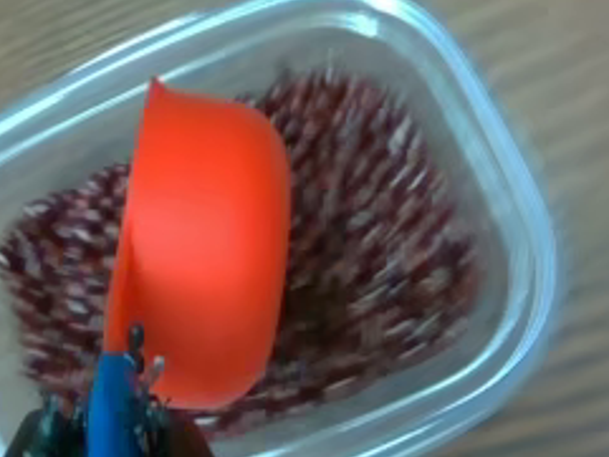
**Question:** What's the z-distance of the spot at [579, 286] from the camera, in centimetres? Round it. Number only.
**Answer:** 27

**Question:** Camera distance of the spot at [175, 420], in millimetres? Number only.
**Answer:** 89

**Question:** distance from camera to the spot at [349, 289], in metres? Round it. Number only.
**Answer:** 0.25

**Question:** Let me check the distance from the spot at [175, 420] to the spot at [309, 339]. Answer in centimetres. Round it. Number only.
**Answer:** 16

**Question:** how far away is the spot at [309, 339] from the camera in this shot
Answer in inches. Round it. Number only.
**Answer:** 10

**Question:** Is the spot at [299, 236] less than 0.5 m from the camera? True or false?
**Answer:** true

